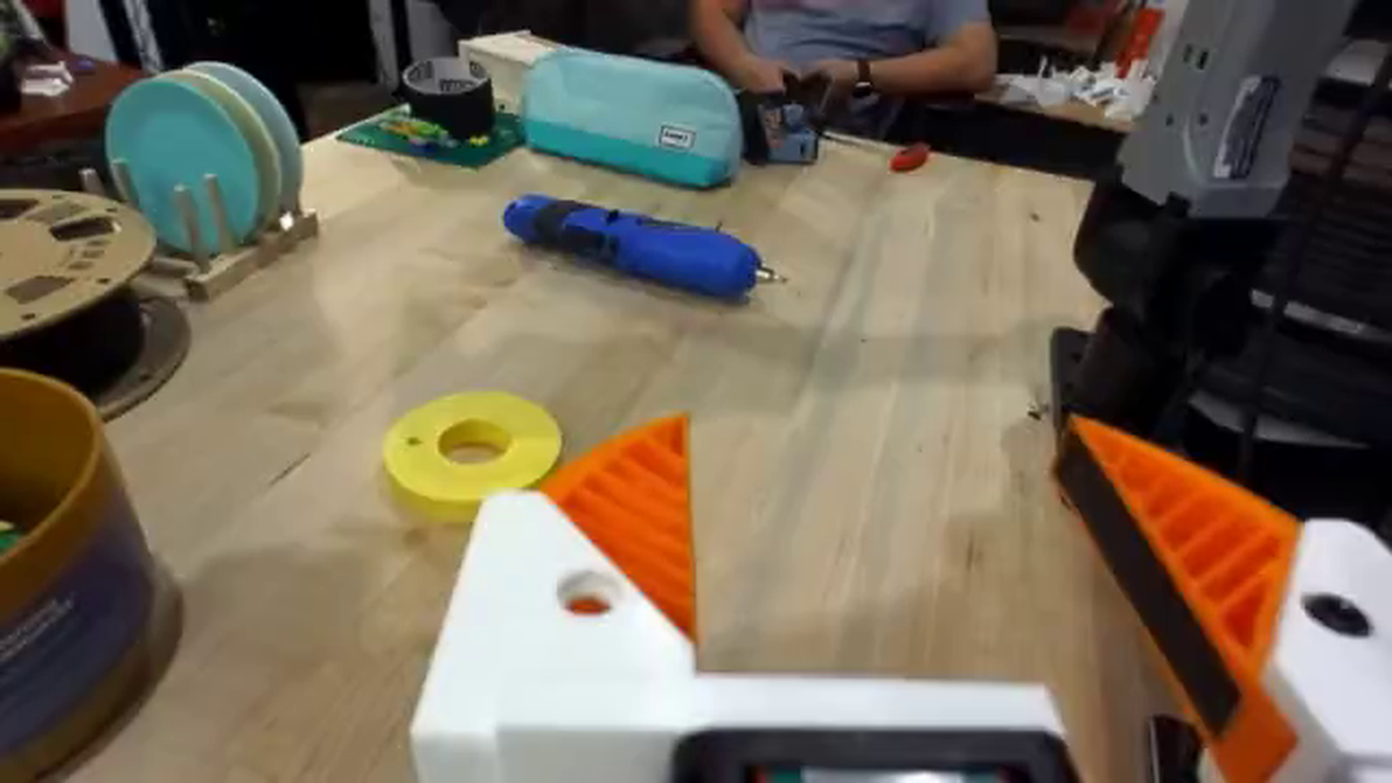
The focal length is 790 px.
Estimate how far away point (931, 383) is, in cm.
52.4
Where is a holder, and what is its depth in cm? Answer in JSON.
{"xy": [214, 268], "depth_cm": 53.7}
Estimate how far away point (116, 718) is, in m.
0.291
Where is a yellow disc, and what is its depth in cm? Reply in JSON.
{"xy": [490, 420], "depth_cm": 42.7}
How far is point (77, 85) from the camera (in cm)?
116.9
